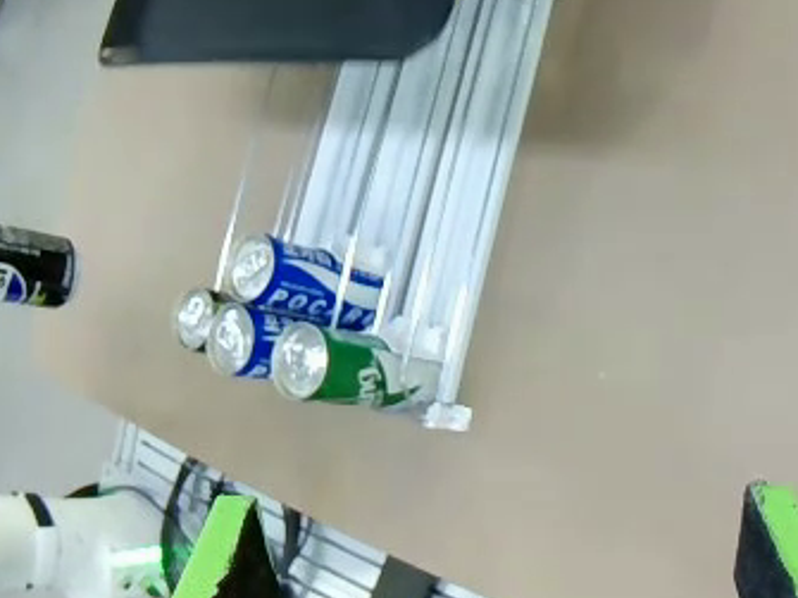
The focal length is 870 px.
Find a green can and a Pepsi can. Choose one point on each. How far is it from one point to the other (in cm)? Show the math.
Green can: at (334, 368), depth ≈ 55.3 cm
Pepsi can: at (244, 334), depth ≈ 59.0 cm
Difference in the image plane ≈ 7.6 cm
Depth difference = 59.0 - 55.3 = 3.7 cm
Distance = sqrt(difference in the image plane^2 + depth difference^2) = sqrt(7.6^2 + 3.7^2) = 8.5 cm
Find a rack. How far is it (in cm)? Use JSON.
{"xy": [396, 184], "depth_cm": 72.7}
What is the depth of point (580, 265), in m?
0.627
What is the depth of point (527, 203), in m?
0.661
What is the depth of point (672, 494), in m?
0.556
